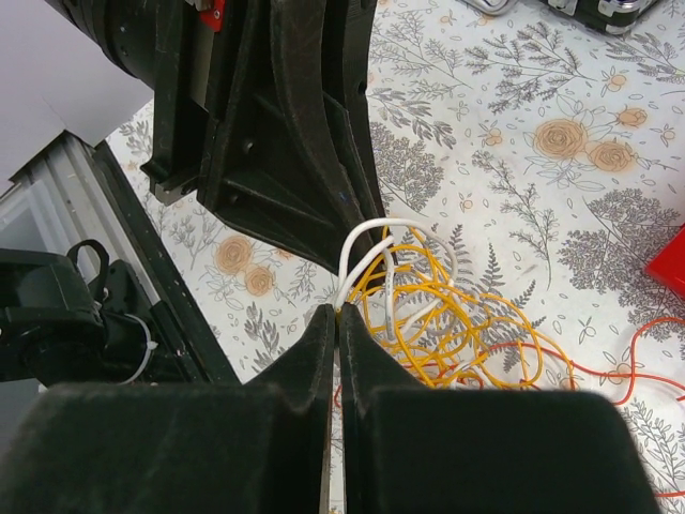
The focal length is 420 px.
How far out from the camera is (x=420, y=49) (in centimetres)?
41.8

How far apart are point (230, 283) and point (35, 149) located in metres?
0.349

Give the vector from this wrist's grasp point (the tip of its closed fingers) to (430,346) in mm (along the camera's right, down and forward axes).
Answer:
(68, 45, 170)

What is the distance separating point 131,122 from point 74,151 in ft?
0.289

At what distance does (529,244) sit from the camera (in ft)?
1.060

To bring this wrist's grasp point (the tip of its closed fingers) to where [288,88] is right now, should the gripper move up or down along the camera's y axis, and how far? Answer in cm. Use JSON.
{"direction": "up", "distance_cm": 7.1}

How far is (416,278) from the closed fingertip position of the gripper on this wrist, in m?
0.200

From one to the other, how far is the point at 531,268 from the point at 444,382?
108mm

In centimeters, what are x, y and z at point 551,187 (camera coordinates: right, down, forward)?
(16.7, -5.9, 33.3)

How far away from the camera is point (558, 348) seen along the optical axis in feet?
0.963

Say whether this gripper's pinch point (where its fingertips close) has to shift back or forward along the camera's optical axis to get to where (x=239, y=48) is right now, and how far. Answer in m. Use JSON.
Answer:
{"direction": "back", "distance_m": 0.026}

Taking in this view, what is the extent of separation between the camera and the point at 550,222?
325 mm

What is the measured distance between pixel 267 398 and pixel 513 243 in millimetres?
324

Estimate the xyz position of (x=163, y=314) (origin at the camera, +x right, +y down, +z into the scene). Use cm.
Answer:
(-17.2, 5.0, 40.0)

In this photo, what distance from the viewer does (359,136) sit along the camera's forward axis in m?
0.166

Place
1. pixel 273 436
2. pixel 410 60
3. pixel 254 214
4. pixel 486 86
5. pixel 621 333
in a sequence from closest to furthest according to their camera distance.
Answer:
pixel 273 436, pixel 254 214, pixel 621 333, pixel 486 86, pixel 410 60

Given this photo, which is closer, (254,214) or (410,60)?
(254,214)

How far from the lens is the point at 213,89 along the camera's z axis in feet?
0.437

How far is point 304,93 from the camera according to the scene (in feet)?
0.431

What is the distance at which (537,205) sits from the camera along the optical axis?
0.332 metres

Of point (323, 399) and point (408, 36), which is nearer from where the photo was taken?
point (323, 399)

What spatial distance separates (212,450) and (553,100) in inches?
16.07

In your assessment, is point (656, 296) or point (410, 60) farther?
point (410, 60)

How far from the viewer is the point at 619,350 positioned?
0.282m

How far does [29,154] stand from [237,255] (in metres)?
0.342

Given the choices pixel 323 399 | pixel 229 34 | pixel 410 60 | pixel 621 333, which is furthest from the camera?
pixel 410 60

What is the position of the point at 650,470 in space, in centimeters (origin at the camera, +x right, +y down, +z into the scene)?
(18.9, 12.9, 25.6)
